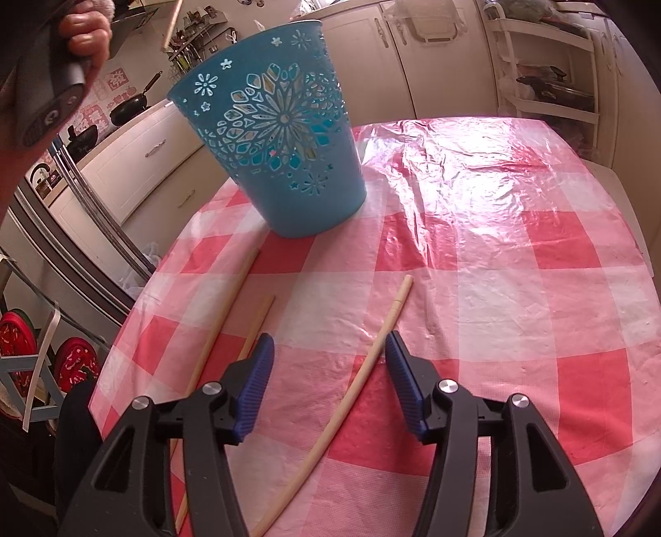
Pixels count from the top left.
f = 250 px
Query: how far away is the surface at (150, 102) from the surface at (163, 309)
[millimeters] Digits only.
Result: 1957
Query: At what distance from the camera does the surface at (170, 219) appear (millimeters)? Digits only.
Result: 1084
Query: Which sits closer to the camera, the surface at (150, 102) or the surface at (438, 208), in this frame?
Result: surface at (438, 208)
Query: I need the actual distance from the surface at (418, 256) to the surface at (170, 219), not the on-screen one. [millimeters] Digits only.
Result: 1298
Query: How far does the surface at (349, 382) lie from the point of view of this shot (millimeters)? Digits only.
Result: 121
